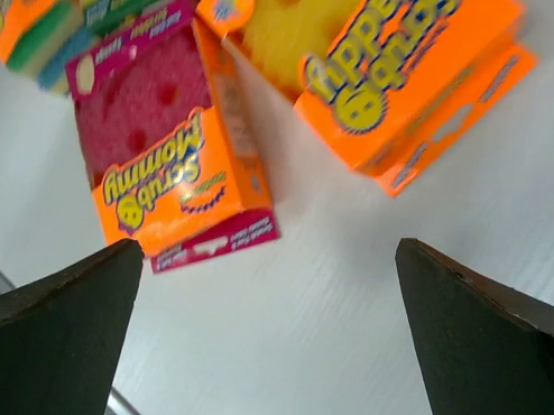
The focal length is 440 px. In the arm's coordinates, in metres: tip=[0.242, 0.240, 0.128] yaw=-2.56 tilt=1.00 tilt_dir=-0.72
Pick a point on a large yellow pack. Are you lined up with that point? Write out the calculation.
Large yellow pack: pixel (368, 49)
Where the gripper would land, going straight down: (345, 235)
Gap right in the image: about 0.023 m
Gap up in the image: about 0.090 m
Image right, in the arm's axes = (cos(yaw), sin(yaw)) = (cos(-2.56), sin(-2.56)) = (-0.836, -0.549)
Image up, in the arm's axes = (-sin(yaw), cos(yaw)) = (0.549, -0.836)
Move = gap right * image right + gap up * image up = 0.023 * (-0.836, -0.549) + 0.090 * (0.549, -0.836) = (0.030, -0.088) m
Target = tip + move = (0.242, 0.240) + (0.030, -0.088) = (0.272, 0.152) m
Length of the move = sqrt(0.030^2 + (-0.088)^2) = 0.093 m
Lined up (within 0.02 m)? 0.093 >= 0.02, so no
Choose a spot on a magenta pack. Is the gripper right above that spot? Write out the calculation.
Magenta pack: pixel (162, 156)
Where the gripper would land, going straight down: (345, 235)
Gap right in the image: about -0.098 m
Gap up in the image: about 0.045 m
Image right, in the arm's axes = (cos(yaw), sin(yaw)) = (cos(-2.56), sin(-2.56)) = (-0.836, -0.549)
Image up, in the arm's axes = (-sin(yaw), cos(yaw)) = (0.549, -0.836)
Move = gap right * image right + gap up * image up = -0.098 * (-0.836, -0.549) + 0.045 * (0.549, -0.836) = (0.107, 0.016) m
Target = tip + move = (0.242, 0.240) + (0.107, 0.016) = (0.349, 0.256) m
Length of the move = sqrt(0.107^2 + 0.016^2) = 0.108 m
Lined up (within 0.02 m)? 0.108 >= 0.02, so no
